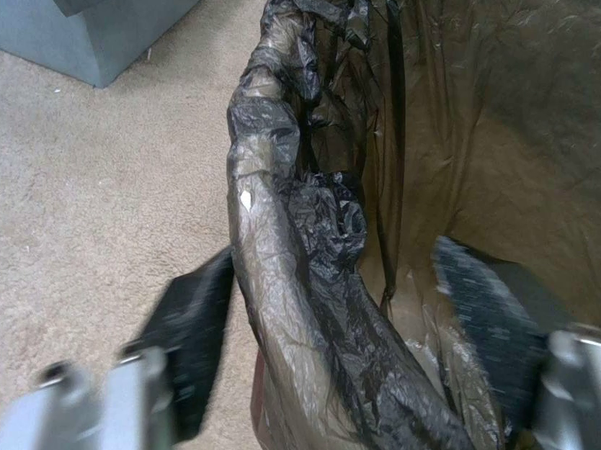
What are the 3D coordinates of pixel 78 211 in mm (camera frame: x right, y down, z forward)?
(-228, -10, 365)

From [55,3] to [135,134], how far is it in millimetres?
124

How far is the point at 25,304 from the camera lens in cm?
30.8

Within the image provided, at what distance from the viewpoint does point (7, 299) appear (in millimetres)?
307

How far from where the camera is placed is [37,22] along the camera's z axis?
44.6 cm

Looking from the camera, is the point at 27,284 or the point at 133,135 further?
the point at 133,135

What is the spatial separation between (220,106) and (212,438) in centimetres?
32.1

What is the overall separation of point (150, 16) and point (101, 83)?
0.10 meters

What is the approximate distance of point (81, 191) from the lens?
1.239 feet

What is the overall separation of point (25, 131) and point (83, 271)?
17.6cm

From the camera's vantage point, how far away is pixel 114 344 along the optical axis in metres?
0.31

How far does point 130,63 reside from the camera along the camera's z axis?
49.8 cm

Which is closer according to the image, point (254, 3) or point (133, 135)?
point (133, 135)

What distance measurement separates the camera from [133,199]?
0.38m

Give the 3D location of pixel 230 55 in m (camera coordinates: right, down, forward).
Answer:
(-0.106, -0.194, 0.541)

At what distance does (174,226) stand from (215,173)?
0.07 metres

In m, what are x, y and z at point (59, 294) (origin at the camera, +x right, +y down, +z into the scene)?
(-0.215, 0.047, 0.316)

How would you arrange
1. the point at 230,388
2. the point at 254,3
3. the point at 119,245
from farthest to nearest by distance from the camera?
the point at 254,3 → the point at 119,245 → the point at 230,388

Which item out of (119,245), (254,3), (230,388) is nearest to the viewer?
(230,388)

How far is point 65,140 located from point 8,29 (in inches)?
6.84

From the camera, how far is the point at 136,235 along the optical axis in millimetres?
359

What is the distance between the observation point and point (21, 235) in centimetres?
34.0

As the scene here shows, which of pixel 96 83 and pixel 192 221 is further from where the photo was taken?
pixel 96 83
